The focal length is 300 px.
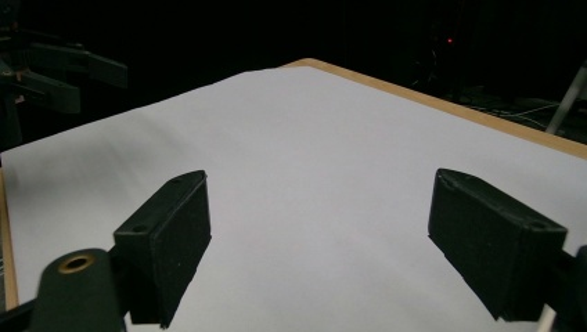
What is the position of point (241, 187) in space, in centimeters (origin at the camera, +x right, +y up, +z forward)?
(-5.6, -2.3, 32.6)

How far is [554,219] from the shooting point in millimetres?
270

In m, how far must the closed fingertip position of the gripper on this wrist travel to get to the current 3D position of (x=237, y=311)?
0.154

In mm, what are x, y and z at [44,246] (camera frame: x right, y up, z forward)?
(-229, -75, 275)

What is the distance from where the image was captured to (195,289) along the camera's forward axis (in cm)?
23.3

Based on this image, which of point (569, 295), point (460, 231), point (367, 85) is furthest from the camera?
point (367, 85)

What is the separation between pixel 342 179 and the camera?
329 mm

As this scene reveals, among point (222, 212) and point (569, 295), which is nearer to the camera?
point (569, 295)

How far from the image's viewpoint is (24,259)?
26.6 cm

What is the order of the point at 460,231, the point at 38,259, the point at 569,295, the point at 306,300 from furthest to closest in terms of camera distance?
the point at 38,259, the point at 306,300, the point at 460,231, the point at 569,295

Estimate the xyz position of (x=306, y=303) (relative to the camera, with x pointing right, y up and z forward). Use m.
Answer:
(0.010, -0.101, 0.221)

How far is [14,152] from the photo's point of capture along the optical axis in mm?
401

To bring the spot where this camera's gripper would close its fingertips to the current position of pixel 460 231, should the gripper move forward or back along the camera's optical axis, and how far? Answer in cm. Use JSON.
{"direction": "back", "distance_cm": 3.0}

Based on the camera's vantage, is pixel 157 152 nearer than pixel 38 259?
No

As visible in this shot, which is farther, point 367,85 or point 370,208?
point 367,85

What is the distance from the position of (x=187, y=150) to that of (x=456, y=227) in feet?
1.173

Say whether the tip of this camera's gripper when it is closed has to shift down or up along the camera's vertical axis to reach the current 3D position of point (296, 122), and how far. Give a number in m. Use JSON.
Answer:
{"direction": "up", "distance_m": 0.069}

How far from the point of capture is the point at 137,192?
32.8cm

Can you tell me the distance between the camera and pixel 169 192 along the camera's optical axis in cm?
8.0

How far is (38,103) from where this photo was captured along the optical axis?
24.2cm

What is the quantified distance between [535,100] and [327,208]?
207.1 cm

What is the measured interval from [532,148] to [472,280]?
1.205 ft

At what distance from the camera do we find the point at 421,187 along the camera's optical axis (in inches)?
12.29

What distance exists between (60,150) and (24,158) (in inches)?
1.62

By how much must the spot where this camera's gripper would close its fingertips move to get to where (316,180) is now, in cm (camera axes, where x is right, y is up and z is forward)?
(1.7, -0.9, 21.7)

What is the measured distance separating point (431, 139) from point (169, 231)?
37.6cm

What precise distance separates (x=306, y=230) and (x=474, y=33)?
1498 millimetres
